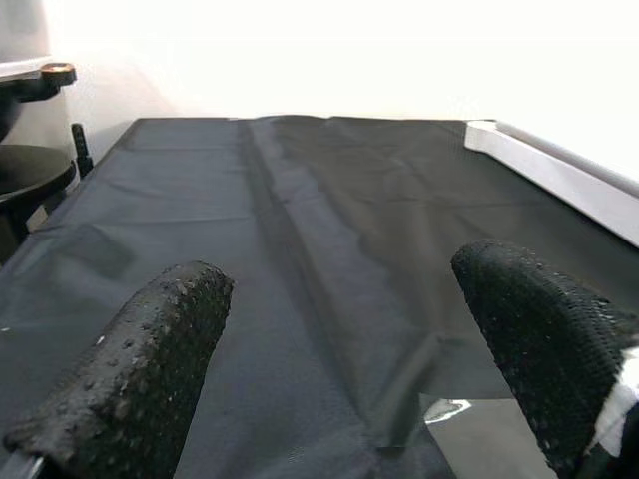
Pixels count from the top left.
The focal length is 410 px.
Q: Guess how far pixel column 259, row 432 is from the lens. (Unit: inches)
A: 7 inches
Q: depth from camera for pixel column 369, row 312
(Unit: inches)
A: 10 inches
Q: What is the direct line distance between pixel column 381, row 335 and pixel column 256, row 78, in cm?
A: 63 centimetres
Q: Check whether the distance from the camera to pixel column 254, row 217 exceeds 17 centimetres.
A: Yes
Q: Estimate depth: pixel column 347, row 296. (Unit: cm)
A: 26 centimetres
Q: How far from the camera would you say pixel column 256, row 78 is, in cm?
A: 72 centimetres
